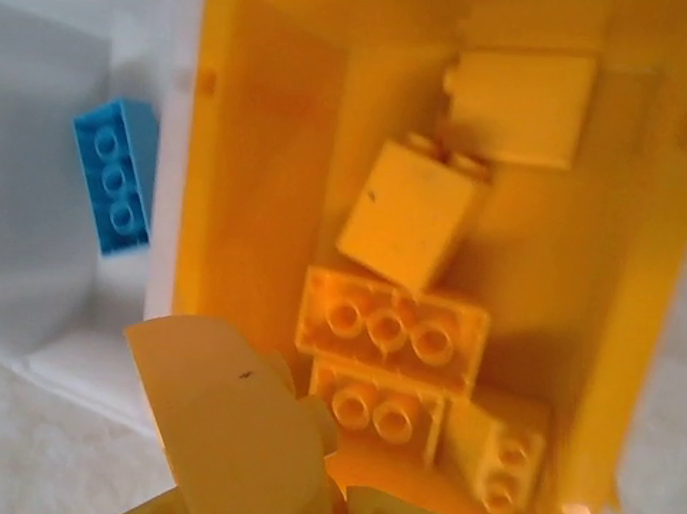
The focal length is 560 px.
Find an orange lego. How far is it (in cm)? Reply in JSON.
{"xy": [427, 337], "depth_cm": 19.2}
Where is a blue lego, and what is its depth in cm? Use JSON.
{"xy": [116, 136], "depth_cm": 24.0}
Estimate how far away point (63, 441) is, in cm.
33.2
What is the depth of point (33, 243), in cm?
25.2
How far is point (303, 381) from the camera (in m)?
0.23
